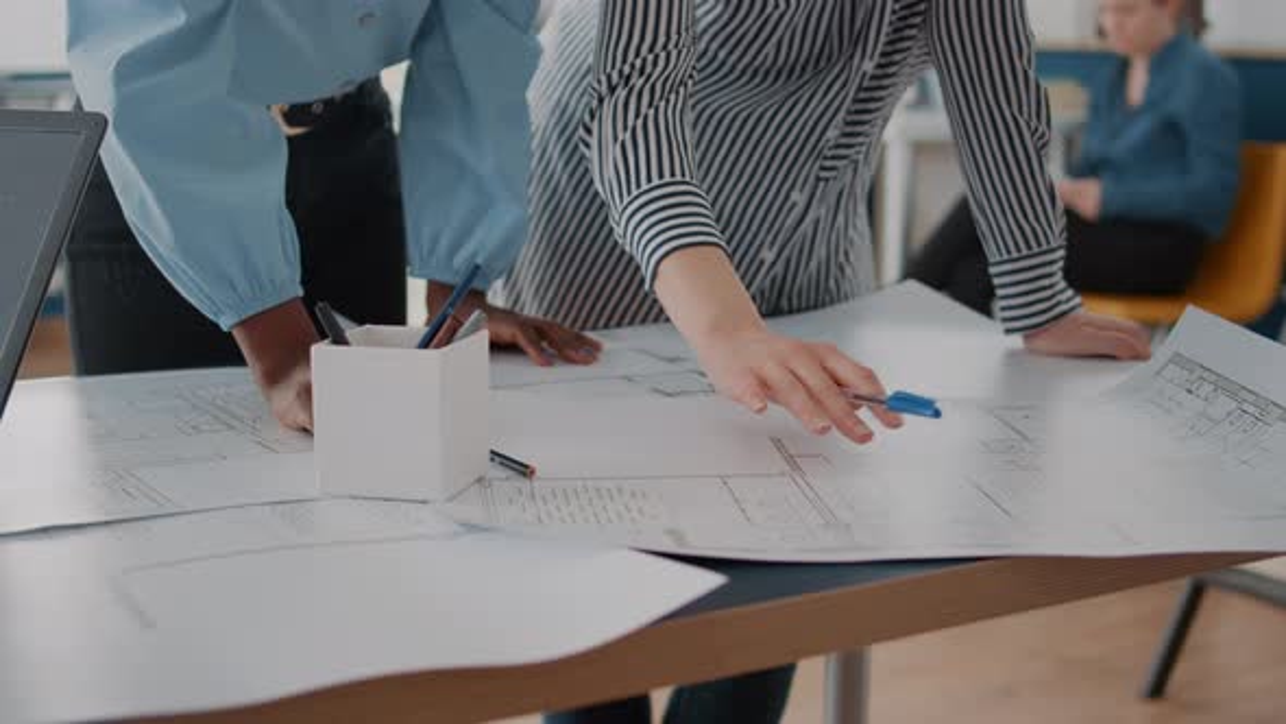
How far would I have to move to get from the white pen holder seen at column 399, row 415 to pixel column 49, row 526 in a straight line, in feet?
Straight line: 0.8 feet.
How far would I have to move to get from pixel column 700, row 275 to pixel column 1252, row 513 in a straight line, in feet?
It comes to 1.4 feet.
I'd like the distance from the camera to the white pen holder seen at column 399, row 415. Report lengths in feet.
The depth is 5.1 feet.
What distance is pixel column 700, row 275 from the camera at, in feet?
About 5.8 feet from the camera.
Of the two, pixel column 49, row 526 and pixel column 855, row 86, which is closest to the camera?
Pixel column 49, row 526, it seems.
